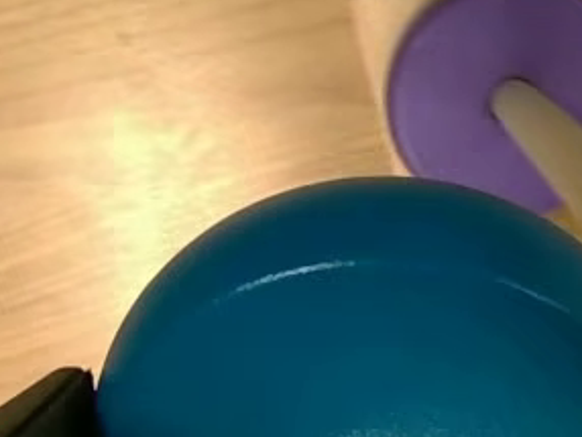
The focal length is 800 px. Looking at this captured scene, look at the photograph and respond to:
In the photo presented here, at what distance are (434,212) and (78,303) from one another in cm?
25.1

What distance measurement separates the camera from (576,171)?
15.8 cm

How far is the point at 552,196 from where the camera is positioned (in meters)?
0.242

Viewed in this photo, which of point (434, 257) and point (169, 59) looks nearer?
point (434, 257)

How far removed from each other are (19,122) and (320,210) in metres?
0.232

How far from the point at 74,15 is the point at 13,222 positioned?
0.080 meters

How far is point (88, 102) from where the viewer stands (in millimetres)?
285

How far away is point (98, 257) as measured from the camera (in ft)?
1.001

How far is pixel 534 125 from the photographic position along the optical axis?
0.193 metres

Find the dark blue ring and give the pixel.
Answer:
(375,297)

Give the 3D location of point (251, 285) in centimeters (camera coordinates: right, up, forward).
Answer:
(-0.4, -0.6, 7.9)

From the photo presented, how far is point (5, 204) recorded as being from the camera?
0.988 feet

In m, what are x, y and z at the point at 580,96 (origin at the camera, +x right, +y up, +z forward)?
(0.087, 0.037, 0.230)

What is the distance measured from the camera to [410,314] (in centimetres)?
7.7

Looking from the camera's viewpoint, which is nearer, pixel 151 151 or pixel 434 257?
pixel 434 257

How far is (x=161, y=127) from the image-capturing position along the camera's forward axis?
0.286 metres

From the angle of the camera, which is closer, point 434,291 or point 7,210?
point 434,291

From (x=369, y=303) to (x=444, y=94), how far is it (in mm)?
167
